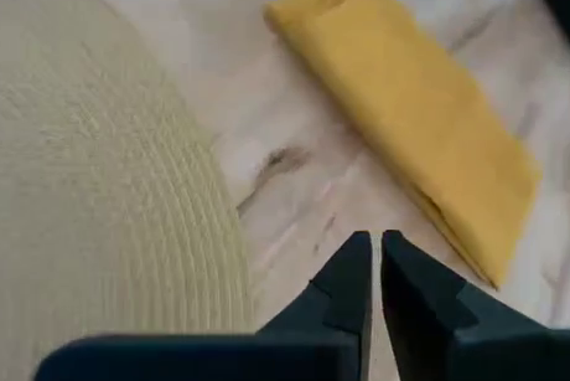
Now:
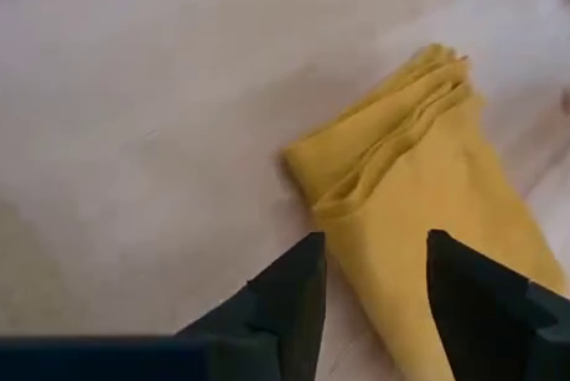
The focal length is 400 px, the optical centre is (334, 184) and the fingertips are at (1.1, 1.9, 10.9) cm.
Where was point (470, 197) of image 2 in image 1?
[401, 40]
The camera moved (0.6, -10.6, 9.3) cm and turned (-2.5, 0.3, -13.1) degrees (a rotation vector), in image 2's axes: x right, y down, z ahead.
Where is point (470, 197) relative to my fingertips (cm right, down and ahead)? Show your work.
Match in image 1: (401, 40)
Lens distortion: small
Without the rotation = (401, 40) rotated by (2.5, -0.3, 13.1) degrees = (433, 39)
Shift in y = 39 - 197 = -158 px
Pixels from centre = 39 - 184 = -145 px
Depth = (focal length * move down - pixels from centre * move ahead) / shift = (400 * (-10.6) - (-145) * 9.3) / (-158) = (-4240 - (-1348.5)) / (-158) = -2891.5 / (-158) = 18.3 cm
Right of the camera = (x - centre x) * depth / focal length = (470 - 334) * 18.3 / 400 = 6.2 cm
Down from the camera = (y - centre y) * depth / focal length = (197 - 184) * 18.3 / 400 = 0.6 cm
Offset = (right, down, depth) - fingertips = (6.2, 0.6, 18.3) - (1.1, 1.9, 10.9) = (5.1, -1.3, 7.4) cm
Between the fingers? no
